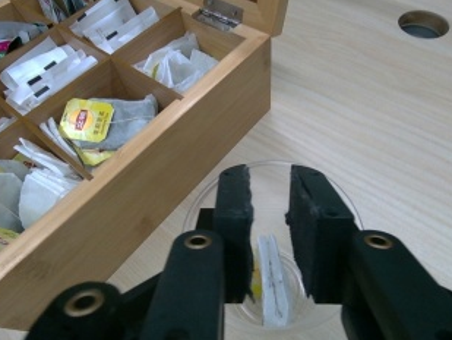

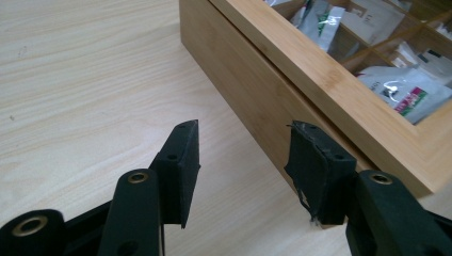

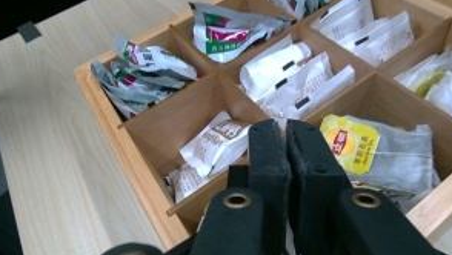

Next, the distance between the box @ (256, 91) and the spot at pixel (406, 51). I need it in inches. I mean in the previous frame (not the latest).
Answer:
5.2 inches
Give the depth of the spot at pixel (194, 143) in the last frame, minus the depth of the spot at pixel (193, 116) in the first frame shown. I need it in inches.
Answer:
1.6 inches
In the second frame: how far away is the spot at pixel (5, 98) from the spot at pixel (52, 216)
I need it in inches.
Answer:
8.2 inches
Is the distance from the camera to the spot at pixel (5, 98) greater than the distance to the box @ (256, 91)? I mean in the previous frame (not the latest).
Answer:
yes
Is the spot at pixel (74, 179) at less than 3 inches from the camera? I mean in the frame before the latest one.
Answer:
no
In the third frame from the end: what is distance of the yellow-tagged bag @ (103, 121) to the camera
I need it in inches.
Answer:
8.3 inches
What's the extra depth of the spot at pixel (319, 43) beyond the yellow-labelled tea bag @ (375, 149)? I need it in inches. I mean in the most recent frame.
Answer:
1.8 inches
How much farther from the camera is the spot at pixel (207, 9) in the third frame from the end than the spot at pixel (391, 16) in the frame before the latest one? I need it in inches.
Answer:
1.7 inches
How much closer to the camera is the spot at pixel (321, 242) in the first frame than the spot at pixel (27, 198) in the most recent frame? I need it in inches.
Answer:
8.3 inches
